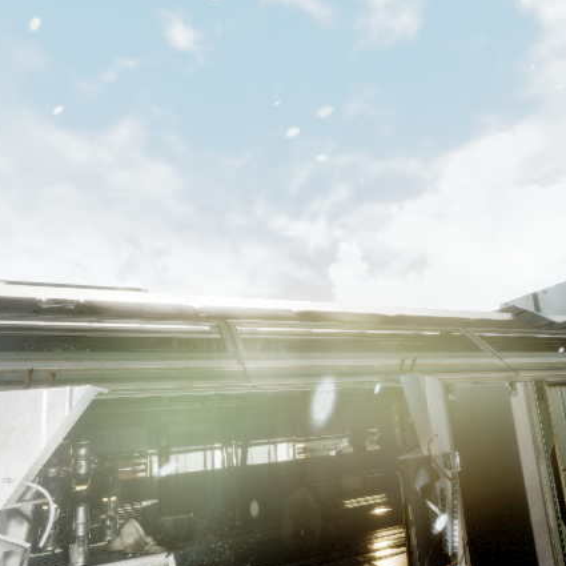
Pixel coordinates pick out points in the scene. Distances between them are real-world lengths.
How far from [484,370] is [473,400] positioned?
0.70 m

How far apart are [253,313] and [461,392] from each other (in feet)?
11.0

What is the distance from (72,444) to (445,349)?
29.8ft

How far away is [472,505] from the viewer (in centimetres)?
408

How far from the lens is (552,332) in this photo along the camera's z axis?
22.4 feet

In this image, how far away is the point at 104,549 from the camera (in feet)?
29.3

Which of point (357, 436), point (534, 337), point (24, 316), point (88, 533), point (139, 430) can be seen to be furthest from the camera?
point (357, 436)

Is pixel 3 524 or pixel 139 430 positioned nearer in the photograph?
pixel 3 524

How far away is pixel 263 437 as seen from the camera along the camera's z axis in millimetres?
11722

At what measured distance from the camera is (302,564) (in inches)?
318

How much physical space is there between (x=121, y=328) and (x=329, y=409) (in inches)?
319

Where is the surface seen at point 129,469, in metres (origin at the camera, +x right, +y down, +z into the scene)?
(-3.84, 4.75, 10.46)

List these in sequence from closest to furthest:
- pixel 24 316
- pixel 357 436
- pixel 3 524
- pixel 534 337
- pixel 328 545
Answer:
pixel 3 524 < pixel 24 316 < pixel 534 337 < pixel 328 545 < pixel 357 436

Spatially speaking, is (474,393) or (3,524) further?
(474,393)

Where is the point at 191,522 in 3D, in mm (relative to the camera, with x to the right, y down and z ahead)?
(-2116, 5579, 9350)

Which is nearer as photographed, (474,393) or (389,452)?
(474,393)

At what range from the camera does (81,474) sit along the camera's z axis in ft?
28.2

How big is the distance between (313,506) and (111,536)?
18.2 ft

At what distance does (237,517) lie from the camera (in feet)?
34.1

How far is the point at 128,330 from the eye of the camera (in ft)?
16.5

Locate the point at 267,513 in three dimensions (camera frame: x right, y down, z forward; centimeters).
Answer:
(-43, 637, 1102)

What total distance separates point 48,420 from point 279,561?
803 centimetres

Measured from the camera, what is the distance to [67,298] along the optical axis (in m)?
6.21
